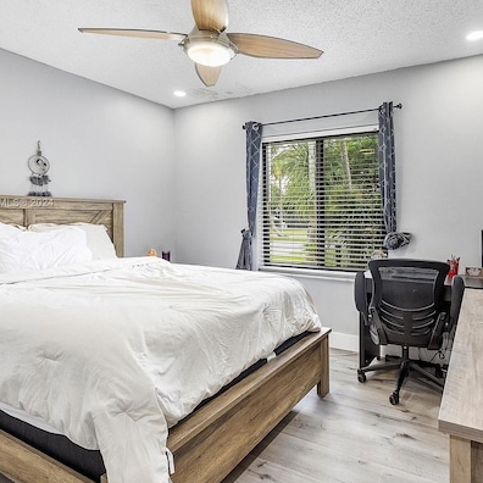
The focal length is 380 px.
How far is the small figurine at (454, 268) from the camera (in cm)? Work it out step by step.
Edges: (452, 255), (451, 281)
Actual size ≈ 21.9 cm
Apparent size = √((452 − 451)² + (281 − 255)²) = 26 px
Distance = focal length × actual size ÷ apparent size = 380 × 21.9 ÷ 26 = 320.1 cm
